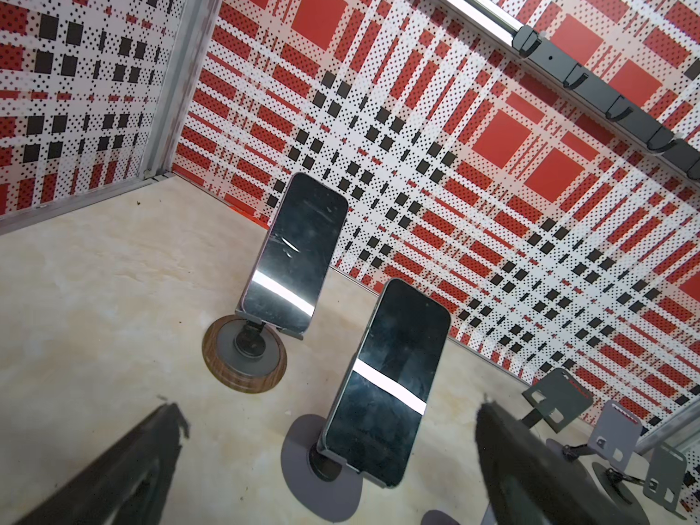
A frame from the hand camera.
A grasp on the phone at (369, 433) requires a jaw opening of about 71 mm.
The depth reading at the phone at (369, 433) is 246 mm.
